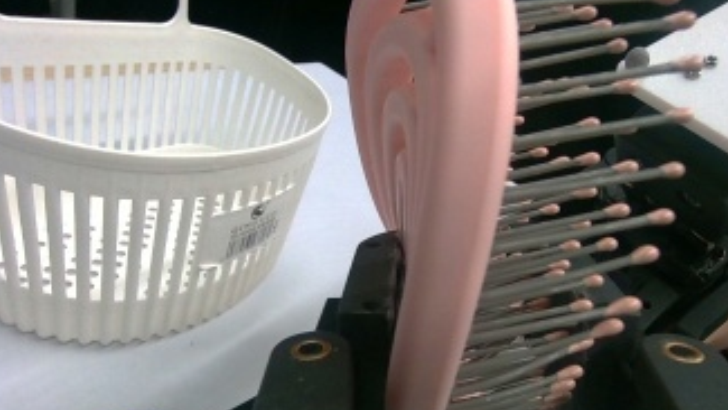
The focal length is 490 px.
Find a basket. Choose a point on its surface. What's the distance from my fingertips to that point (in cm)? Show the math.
Where the fingertips would meet: at (465, 274), depth ≈ 11.4 cm
Basket: at (137, 128), depth ≈ 26.3 cm
Ahead = object depth − fingertip depth = 26.3 − 11.4 = 14.9 cm
Right of the fingertips ≈ -16.5 cm
Down from the fingertips ≈ -6.9 cm
Total distance = √(ahead² + right² + down²) = √(14.9² + (-16.5)² + (-6.9)²) = 23.3 cm
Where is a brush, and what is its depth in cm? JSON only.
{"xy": [487, 180], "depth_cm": 5.2}
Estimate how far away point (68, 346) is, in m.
0.202
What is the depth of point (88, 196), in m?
0.157
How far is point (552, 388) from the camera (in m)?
0.080
